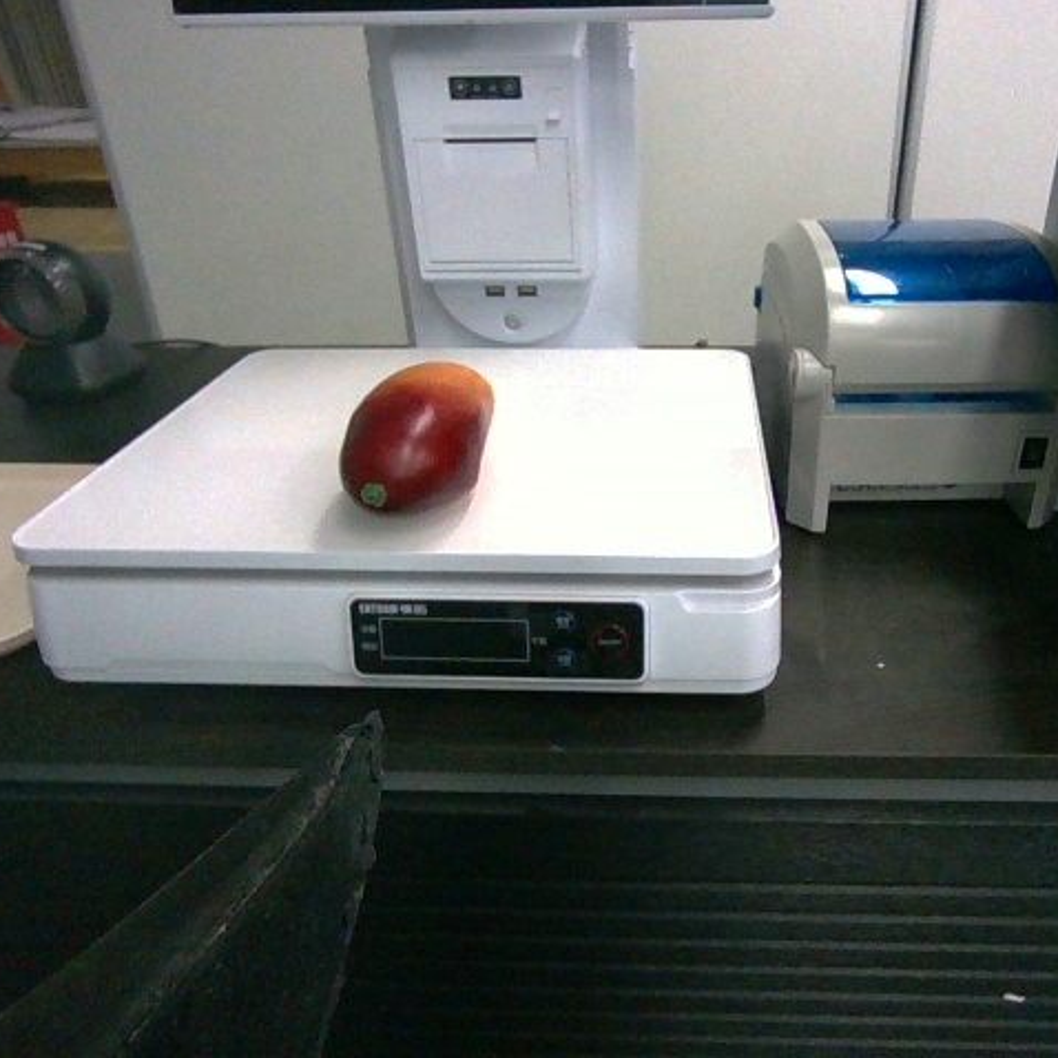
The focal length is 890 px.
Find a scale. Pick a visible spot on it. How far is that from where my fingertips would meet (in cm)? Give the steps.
Where the fingertips would meet: pixel (731, 749), depth ≈ 10.1 cm
Scale: pixel (419, 592), depth ≈ 39.6 cm
Ahead = object depth - fingertip depth = 39.6 - 10.1 = 29.5 cm
Right of the fingertips ≈ -11.2 cm
Down from the fingertips ≈ -0.3 cm
Total distance = √(ahead² + right² + down²) = √(29.5² + (-11.2)² + (-0.3)²) = 31.6 cm
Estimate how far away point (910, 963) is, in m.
0.472
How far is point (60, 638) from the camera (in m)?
0.414
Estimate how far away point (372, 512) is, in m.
0.386
